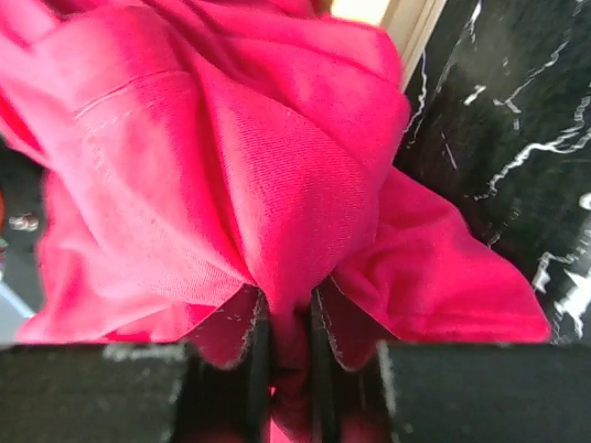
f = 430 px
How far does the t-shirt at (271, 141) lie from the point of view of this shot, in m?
Maybe 0.115 m.
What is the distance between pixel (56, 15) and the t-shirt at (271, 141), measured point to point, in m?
Around 0.097 m.
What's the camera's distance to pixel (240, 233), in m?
0.116 m from the camera.
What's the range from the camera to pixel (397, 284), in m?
Close to 0.149 m.
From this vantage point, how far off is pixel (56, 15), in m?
It's roughly 0.147 m from the lens.
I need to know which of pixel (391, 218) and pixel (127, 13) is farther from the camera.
That's pixel (391, 218).
